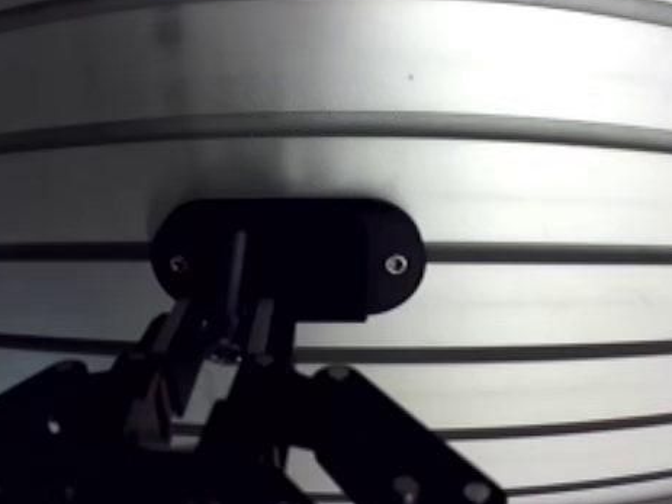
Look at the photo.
sensor-to-spot at pixel [431, 407] distance: 0.250 metres.
the spot at pixel [330, 169] depth (from camera): 0.199 metres.
farther from camera (the spot at pixel [132, 198] vs the spot at pixel [99, 37]): The spot at pixel [132, 198].
the spot at pixel [405, 283] depth estimate: 0.206 metres.
Euclidean distance the spot at pixel [99, 37] to the spot at pixel [132, 198]: 0.064 metres.
